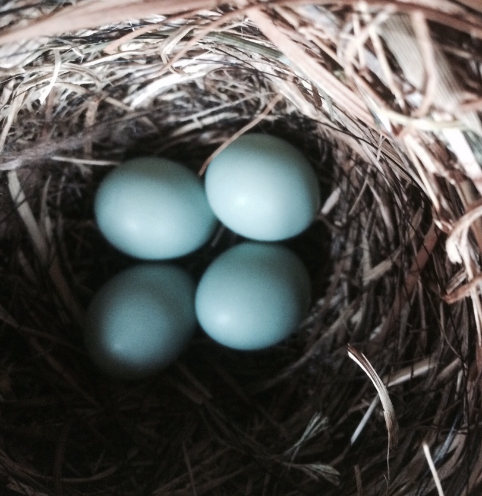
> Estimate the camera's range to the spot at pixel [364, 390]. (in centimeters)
12.5 cm
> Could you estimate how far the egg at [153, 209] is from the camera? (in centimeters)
12.6 cm
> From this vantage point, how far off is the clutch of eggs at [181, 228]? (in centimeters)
12.8 cm
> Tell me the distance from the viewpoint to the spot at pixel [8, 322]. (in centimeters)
12.6 cm
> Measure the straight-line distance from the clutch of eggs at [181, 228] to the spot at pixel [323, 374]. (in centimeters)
3.4 cm
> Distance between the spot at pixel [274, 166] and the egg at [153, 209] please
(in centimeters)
2.1 cm
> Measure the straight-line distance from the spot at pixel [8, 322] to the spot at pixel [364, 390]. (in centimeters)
5.8 cm
